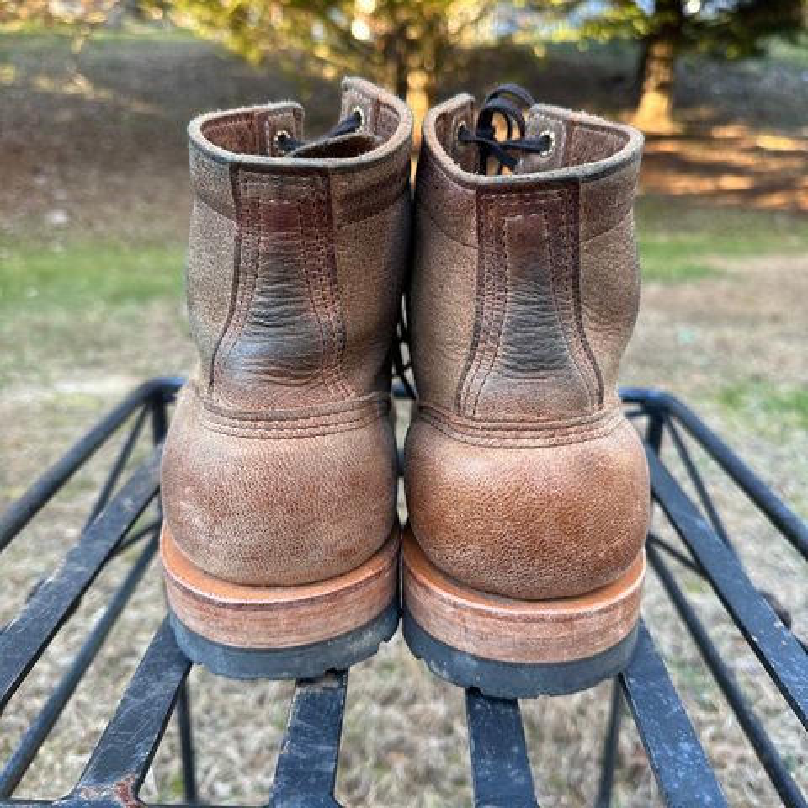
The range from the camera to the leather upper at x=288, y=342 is 17 in.
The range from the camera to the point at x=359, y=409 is 18 in.
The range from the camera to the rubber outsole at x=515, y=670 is 17 in.
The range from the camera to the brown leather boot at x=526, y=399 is 17 in.
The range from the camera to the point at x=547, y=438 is 17 in.
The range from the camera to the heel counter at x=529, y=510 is 17 in.
